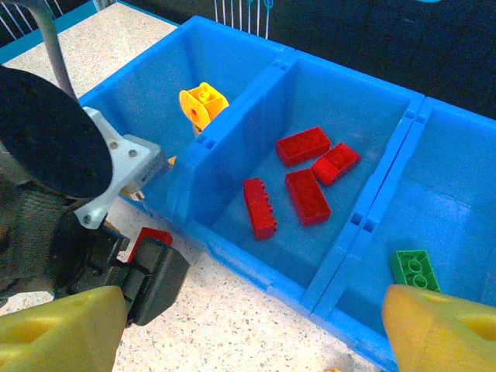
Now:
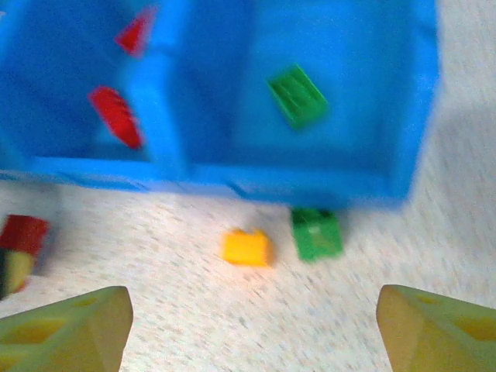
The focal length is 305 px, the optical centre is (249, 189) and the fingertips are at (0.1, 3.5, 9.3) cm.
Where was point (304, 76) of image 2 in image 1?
[428, 262]
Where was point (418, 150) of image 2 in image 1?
out of view
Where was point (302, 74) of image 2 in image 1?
[427, 260]
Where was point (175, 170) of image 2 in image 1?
[323, 310]
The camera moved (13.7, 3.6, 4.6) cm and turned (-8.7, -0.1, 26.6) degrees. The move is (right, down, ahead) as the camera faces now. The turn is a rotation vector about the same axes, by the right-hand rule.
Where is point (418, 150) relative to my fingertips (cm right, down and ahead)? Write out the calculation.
Same point in image 1: out of view, so can't triangulate
Estimated depth ≈ 15.4 cm
Right of the camera = (x - centre x) × depth / focal length = (418 - 249) × 15.4 / 305 = 8.5 cm
Down from the camera = (y - centre y) × depth / focal length = (150 - 189) × 15.4 / 305 = -2.0 cm
From the fingertips = (right, down, depth) - fingertips = (8.5, -2.0, 15.4) - (0.1, 3.5, 9.3) = (8.4, -5.5, 6.1) cm
Would closing now pinch that exact spot? no
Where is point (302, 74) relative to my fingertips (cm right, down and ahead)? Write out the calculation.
Same point in image 1: (427, 260)
Lens distortion: small
Corrected for the turn = (427, 260) rotated by (8.7, 0.1, -26.6) degrees = (430, 128)
Disparity in x = 430 - 302 = 128 px
Pixels from centre = 430 - 249 = 181 px
Depth = (focal length × move right - pixels from centre × move ahead) / disparity = (305 × 13.7 - 181 × 4.6) / 128 = (4178.5 - 832.6) / 128 = 3345.9 / 128 = 26.1 cm
Right of the camera = (x - centre x) × depth / focal length = (302 - 249) × 26.1 / 305 = 4.5 cm
Down from the camera = (y - centre y) × depth / focal length = (74 - 189) × 26.1 / 305 = -9.8 cm
From the fingertips = (right, down, depth) - fingertips = (4.5, -9.8, 26.1) - (0.1, 3.5, 9.3) = (4.4, -13.3, 16.8) cm
Would closing now pinch that exact spot? no
